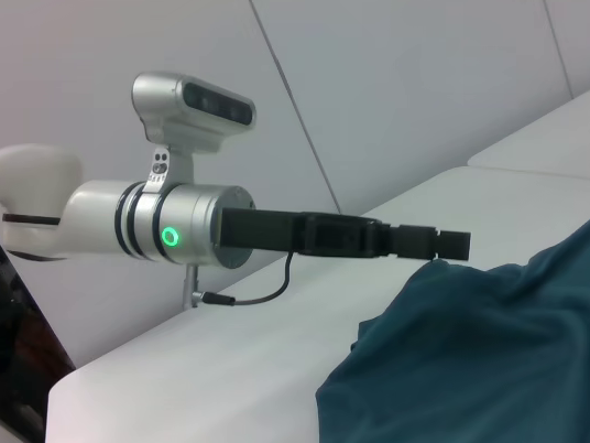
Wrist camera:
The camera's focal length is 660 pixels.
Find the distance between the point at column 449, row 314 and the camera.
About 19.1 inches.
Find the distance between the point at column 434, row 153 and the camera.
About 37.4 inches.
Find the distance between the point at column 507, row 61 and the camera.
About 37.2 inches.
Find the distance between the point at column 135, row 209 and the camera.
About 17.6 inches.
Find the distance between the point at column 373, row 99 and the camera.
About 35.7 inches.
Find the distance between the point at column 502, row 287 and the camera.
About 19.5 inches.
